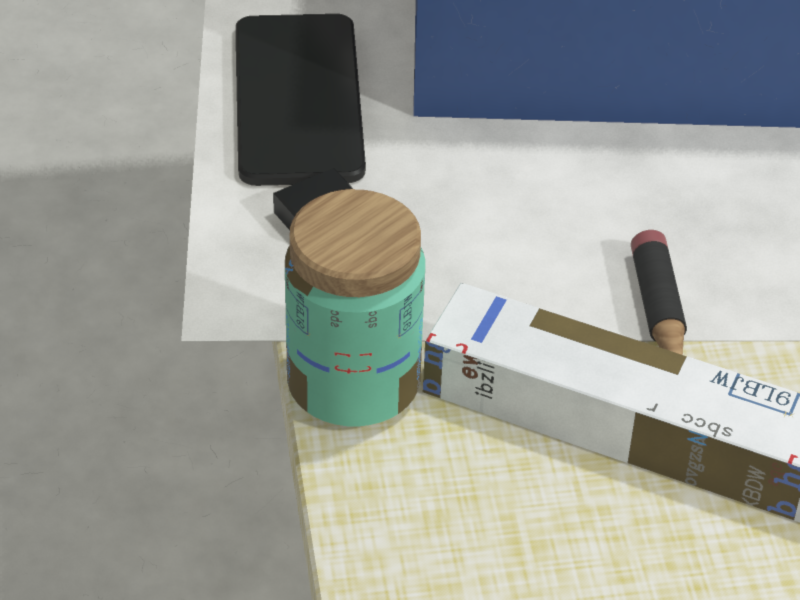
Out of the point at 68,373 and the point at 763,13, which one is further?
the point at 68,373

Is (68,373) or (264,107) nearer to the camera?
(264,107)

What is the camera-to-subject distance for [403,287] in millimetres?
932

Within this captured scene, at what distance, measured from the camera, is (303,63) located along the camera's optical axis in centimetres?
116.8

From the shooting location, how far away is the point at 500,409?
3.237 feet

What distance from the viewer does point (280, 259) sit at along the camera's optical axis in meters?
1.067

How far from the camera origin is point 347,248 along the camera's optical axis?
3.033 ft

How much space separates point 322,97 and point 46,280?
0.834m

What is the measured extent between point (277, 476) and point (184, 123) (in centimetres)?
47.7

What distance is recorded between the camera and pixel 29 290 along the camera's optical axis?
191.5cm

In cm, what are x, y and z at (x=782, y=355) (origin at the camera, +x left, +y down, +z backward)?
(-19.1, 2.8, -102.8)

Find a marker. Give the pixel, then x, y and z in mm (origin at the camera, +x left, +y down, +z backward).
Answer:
(659,290), at (-130, -5, -1031)

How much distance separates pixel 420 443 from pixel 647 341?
0.440 ft

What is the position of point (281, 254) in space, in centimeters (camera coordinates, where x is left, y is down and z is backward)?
(6.2, -2.4, -107.0)

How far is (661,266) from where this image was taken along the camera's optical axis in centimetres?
104.3

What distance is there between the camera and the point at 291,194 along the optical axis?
107.7cm

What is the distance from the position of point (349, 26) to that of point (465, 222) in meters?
0.169

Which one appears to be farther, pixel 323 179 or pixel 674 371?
pixel 323 179
